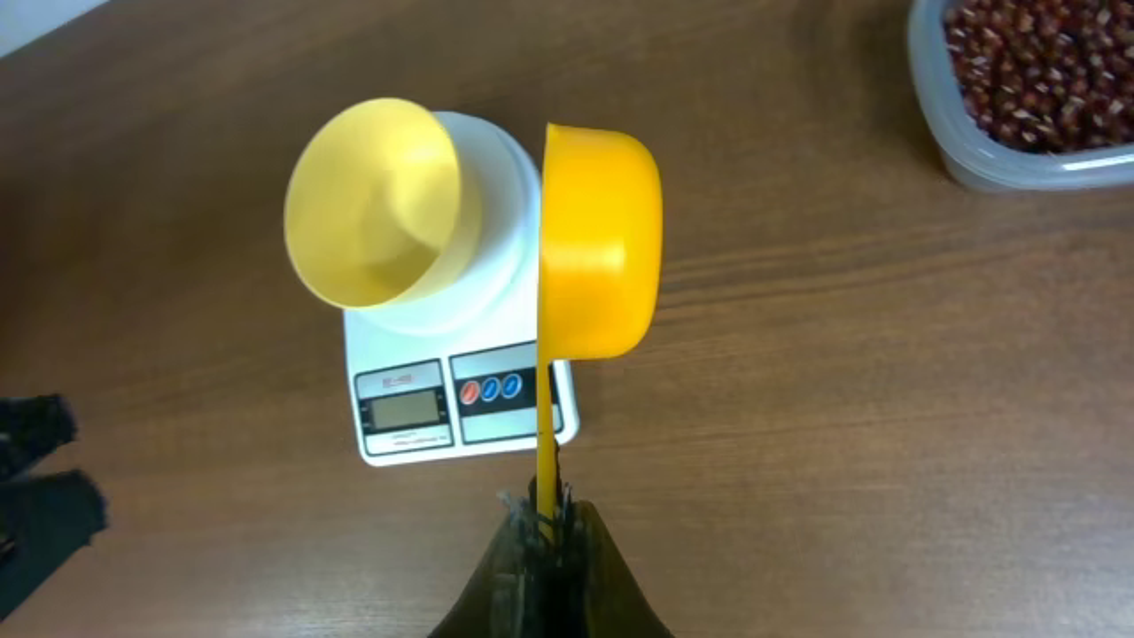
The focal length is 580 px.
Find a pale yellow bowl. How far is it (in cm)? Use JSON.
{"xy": [383, 195], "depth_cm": 36.7}
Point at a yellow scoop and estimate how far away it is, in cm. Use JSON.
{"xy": [599, 222], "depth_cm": 13.0}
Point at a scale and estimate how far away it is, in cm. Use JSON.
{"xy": [443, 346], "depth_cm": 36.2}
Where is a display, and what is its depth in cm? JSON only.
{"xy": [399, 410], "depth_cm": 37.2}
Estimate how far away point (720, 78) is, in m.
0.344
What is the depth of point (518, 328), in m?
0.345
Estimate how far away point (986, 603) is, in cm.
26.7
